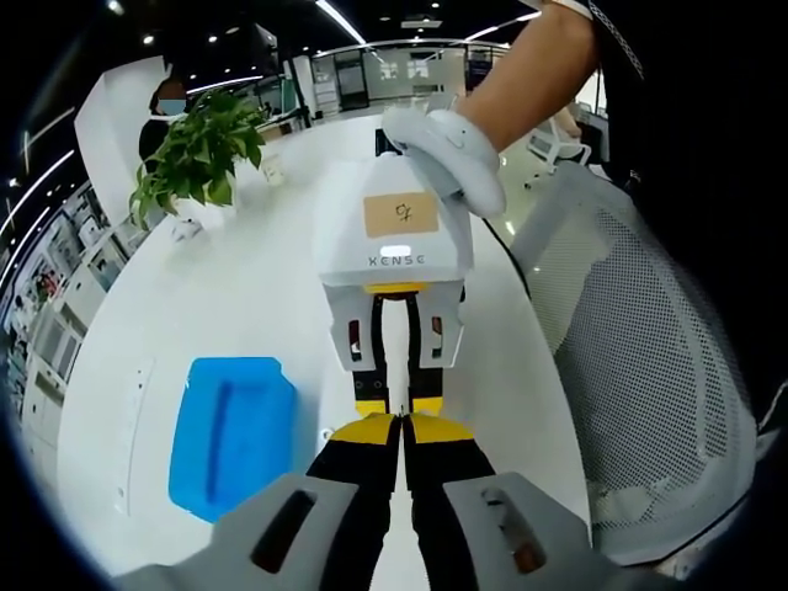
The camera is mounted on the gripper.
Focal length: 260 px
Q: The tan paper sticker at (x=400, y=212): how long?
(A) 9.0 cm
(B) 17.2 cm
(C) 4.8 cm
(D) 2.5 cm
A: D
